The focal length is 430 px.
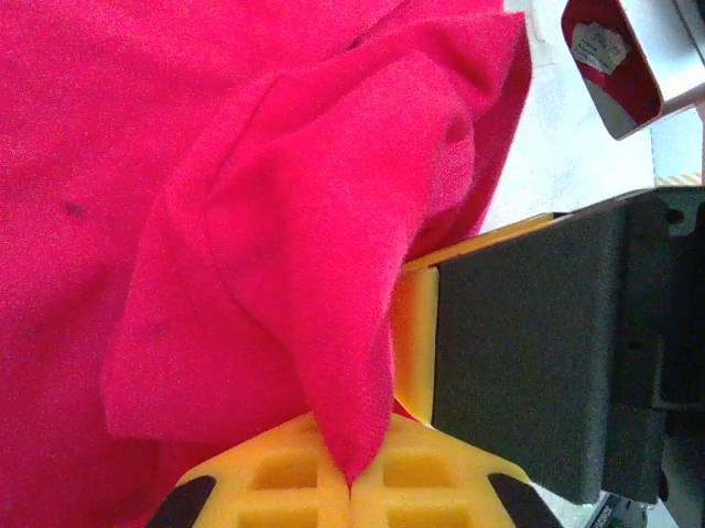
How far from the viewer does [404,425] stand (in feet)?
0.260

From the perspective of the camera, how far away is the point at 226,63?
0.514 ft

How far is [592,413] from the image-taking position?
7.8 cm

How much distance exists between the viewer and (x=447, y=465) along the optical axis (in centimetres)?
6.8

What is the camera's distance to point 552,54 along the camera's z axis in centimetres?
33.6

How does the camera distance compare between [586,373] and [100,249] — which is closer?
[586,373]

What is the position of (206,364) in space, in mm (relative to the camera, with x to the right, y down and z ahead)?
(-41, 29, 127)

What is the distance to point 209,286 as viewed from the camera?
122 millimetres

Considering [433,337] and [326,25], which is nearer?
[433,337]

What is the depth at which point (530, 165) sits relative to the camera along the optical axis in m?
0.315

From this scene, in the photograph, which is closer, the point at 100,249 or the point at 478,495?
the point at 478,495

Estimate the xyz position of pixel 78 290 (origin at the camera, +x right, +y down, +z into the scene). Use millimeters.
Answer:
(-80, 8, 128)

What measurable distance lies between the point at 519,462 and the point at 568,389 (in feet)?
0.065

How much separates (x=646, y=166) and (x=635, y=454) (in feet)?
1.717

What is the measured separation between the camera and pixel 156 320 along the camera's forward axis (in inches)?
4.96

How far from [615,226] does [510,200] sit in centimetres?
23.3

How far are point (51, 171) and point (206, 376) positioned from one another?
75mm

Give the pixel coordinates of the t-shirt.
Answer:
[277,220]
